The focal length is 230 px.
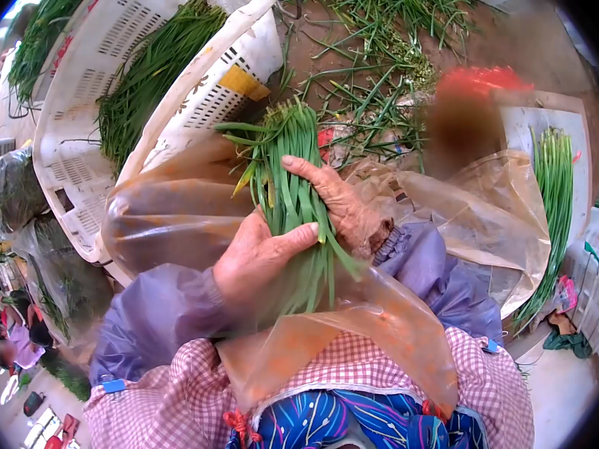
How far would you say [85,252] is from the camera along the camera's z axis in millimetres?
344

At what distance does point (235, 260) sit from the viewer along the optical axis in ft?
0.65

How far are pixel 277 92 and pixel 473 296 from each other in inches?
24.44

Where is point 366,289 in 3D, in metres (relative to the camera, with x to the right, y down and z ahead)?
(0.080, 0.076, 0.256)

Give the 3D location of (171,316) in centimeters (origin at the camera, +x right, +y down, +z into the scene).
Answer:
(-11.1, 8.1, 16.7)

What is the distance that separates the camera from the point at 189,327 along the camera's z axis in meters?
0.17

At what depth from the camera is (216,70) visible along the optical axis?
0.967 ft

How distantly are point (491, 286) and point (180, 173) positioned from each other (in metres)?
0.52

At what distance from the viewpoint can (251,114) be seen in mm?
576

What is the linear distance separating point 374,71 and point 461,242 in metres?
0.50

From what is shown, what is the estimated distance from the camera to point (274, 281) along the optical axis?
0.22 meters

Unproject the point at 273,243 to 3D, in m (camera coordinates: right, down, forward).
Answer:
(-0.024, 0.018, 0.209)

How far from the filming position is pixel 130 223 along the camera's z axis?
0.22 metres

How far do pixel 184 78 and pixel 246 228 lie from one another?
22.7 cm

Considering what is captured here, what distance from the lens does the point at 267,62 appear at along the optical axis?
16.62 inches

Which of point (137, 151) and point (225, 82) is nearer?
point (137, 151)

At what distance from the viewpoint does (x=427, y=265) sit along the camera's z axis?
0.781ft

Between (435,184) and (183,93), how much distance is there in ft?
1.39

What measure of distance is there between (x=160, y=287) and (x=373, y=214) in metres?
0.24
